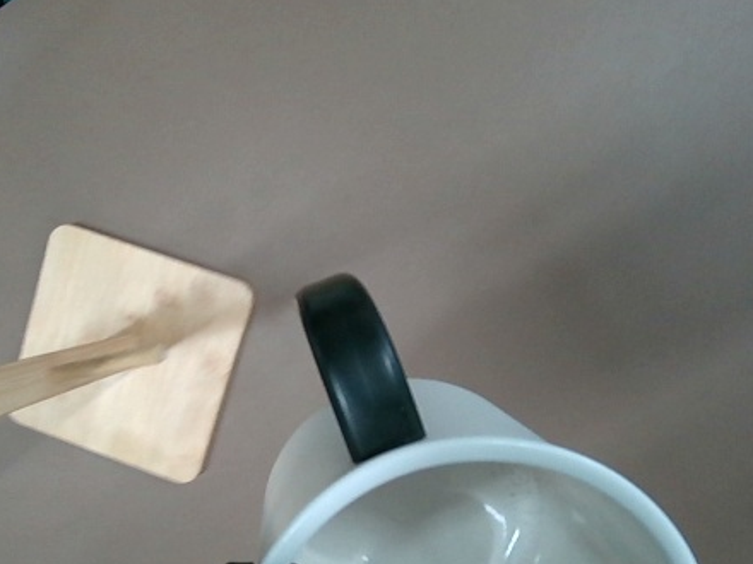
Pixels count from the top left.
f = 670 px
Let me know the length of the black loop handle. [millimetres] 37 mm end to end.
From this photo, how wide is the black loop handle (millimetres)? Close to 15 mm.
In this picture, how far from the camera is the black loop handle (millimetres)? The black loop handle sits about 133 mm away.
